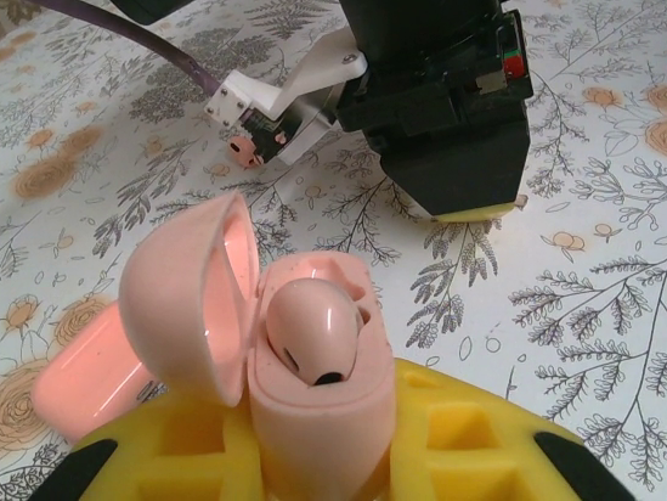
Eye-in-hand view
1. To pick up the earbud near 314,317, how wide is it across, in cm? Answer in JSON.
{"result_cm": 1.3}
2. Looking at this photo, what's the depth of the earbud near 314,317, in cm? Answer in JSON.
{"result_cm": 6.2}
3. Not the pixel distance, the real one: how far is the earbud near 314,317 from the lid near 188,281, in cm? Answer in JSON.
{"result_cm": 1.7}
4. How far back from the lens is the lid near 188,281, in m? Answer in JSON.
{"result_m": 0.058}
